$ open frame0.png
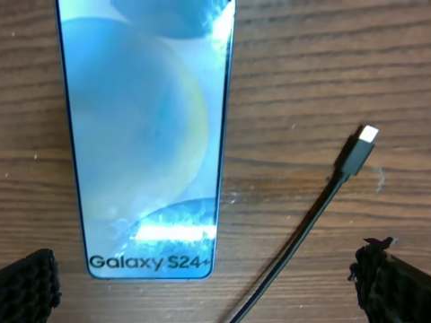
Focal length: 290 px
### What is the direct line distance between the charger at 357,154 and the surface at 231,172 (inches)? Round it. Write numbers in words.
Three inches

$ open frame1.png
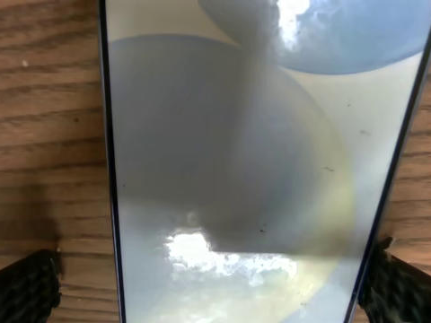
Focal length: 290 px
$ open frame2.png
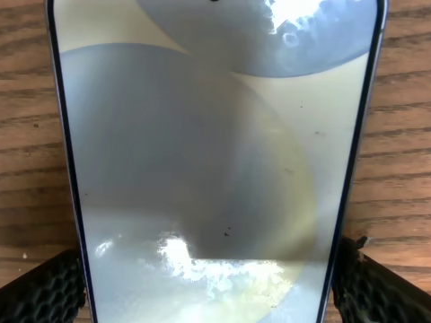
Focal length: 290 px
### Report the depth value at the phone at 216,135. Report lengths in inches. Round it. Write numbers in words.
Three inches

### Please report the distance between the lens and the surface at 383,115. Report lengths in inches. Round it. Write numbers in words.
Three inches

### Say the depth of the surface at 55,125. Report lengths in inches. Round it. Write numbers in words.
Three inches

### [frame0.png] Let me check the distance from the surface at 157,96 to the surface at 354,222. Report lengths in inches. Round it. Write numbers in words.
Six inches

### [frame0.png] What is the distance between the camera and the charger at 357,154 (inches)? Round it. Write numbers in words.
Six inches

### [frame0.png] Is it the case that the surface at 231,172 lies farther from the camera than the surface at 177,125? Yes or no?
Yes

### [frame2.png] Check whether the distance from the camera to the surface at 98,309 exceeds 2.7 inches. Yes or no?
Yes

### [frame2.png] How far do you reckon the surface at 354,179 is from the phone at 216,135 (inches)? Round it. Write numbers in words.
Two inches

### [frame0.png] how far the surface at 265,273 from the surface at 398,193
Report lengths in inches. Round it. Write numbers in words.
Four inches

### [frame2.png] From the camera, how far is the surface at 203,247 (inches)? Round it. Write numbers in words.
Three inches

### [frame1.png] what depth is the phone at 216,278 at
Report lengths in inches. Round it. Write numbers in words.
Four inches

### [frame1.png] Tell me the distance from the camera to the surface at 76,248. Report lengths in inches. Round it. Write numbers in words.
Four inches

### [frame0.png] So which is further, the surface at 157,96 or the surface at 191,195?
The surface at 191,195

